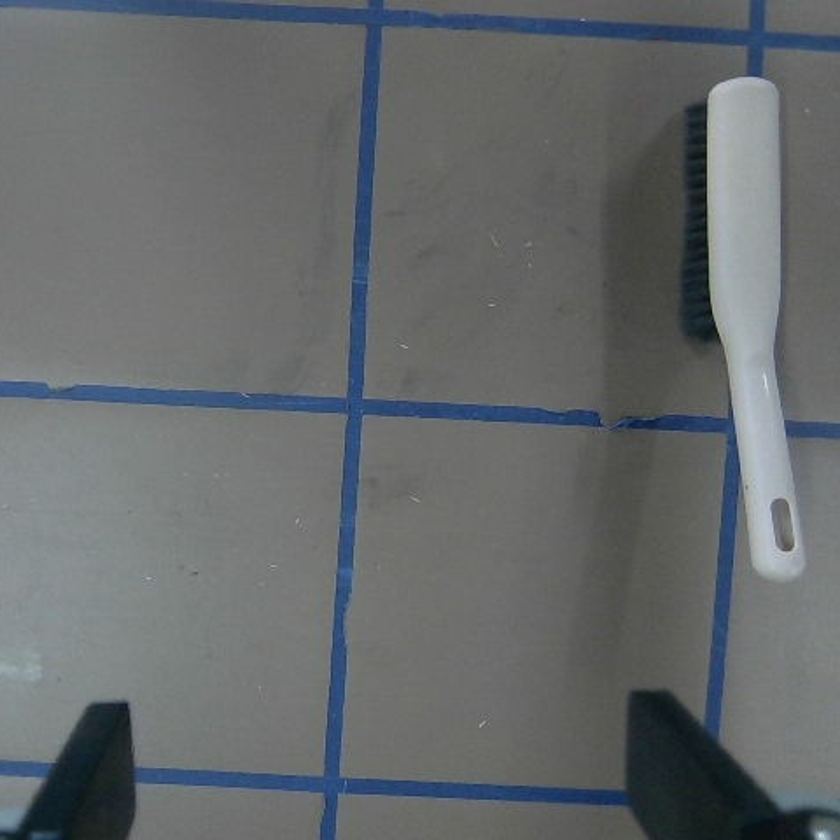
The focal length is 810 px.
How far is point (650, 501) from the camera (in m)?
0.506
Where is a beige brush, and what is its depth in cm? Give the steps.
Pixel: (744, 263)
Opposite edges: (738, 79), (766, 577)
Size in the image = √((766 - 738)² + (577 - 79)²) = 499 px
True size ≈ 27.2 cm
Distance from the camera = focal length · true size / size in the image = 810 · 27.2 / 499 = 44.2 cm
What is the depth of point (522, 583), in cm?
50.7
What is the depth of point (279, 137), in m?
0.495
